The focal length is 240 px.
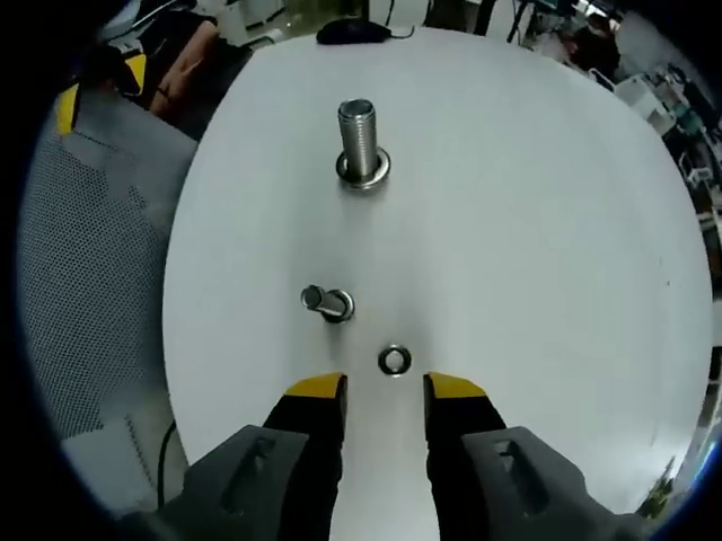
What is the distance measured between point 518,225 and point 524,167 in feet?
0.209

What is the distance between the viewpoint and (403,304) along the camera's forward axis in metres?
0.143

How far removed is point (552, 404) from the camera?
12.0 centimetres

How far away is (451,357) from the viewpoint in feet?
0.439

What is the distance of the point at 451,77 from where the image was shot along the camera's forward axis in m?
0.199

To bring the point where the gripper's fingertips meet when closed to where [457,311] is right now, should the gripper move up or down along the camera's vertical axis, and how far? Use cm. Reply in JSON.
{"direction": "up", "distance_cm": 3.0}

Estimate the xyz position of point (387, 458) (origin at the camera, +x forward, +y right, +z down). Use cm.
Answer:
(11.9, 0.8, 12.0)

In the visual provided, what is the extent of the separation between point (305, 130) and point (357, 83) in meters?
0.086

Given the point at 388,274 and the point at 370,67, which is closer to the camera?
the point at 388,274

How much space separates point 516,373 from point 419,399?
0.223 feet

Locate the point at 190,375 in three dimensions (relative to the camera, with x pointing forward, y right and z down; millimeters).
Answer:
(133, -146, 83)

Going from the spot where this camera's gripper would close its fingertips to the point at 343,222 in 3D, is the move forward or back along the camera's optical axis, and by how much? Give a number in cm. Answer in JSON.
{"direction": "forward", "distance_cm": 2.9}

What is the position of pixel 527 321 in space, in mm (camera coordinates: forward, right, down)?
(137, 104, 34)

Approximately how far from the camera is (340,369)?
135mm

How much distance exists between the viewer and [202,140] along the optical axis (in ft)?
0.627

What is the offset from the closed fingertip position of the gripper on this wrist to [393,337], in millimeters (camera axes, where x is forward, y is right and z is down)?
(10, 0, -16)

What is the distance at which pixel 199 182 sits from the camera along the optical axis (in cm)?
17.5

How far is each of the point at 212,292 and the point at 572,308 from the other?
0.274 m

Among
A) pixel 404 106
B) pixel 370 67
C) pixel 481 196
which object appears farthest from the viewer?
pixel 370 67

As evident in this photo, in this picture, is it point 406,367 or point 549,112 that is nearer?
point 406,367

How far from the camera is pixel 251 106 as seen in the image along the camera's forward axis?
0.197 meters

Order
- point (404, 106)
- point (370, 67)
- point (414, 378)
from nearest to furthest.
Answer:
point (414, 378)
point (404, 106)
point (370, 67)

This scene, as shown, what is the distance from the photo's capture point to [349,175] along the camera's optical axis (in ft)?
0.476

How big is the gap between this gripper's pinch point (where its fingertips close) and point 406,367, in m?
0.009

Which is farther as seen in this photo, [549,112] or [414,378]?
[549,112]

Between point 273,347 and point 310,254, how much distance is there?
0.066m

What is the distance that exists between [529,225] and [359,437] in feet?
0.626
